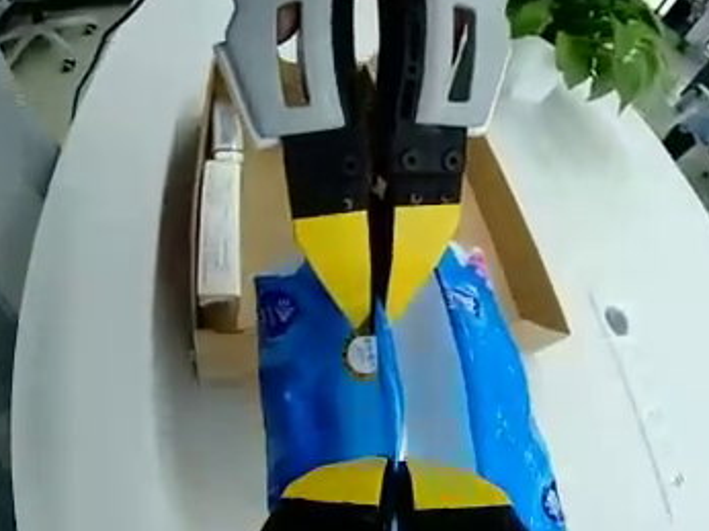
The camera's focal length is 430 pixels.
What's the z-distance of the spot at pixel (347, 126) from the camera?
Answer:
4.2 inches
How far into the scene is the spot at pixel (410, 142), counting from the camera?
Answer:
4.4 inches
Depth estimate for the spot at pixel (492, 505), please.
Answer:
3.1 inches
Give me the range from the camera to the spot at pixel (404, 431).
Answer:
5.0 inches
